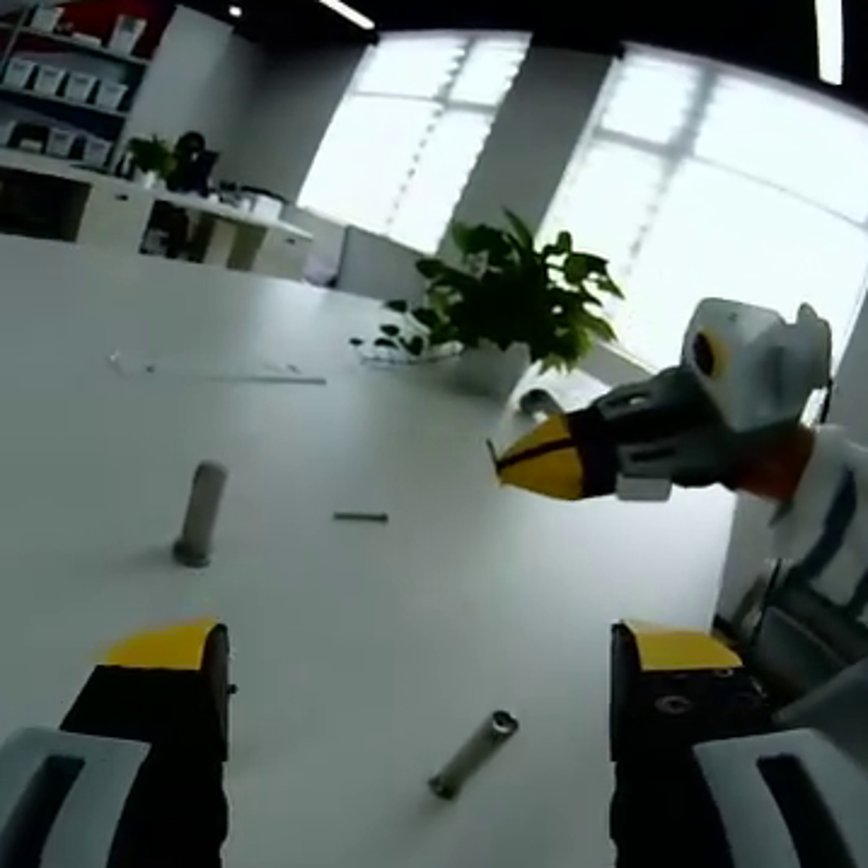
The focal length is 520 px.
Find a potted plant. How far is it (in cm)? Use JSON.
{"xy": [516, 303], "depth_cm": 93.7}
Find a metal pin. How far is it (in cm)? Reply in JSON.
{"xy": [501, 726], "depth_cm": 18.6}
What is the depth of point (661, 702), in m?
0.073
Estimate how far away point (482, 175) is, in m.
2.939
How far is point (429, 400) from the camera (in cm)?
80.9
